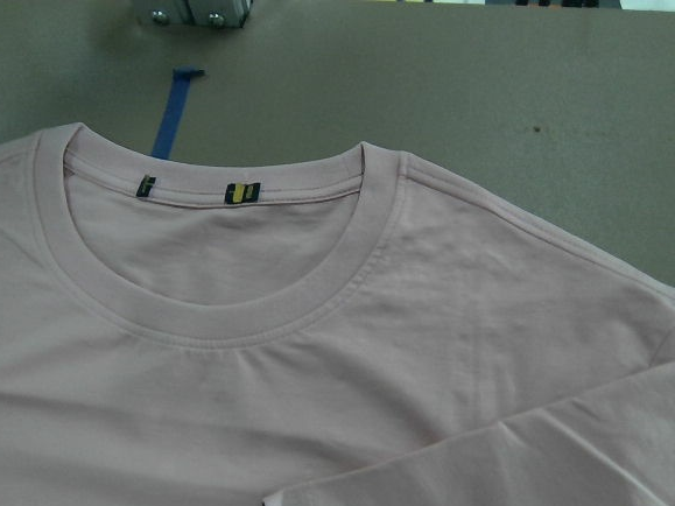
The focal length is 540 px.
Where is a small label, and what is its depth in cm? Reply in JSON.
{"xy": [240, 192], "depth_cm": 26.6}
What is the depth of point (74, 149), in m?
0.29
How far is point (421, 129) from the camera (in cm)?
27.0
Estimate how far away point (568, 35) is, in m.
0.28
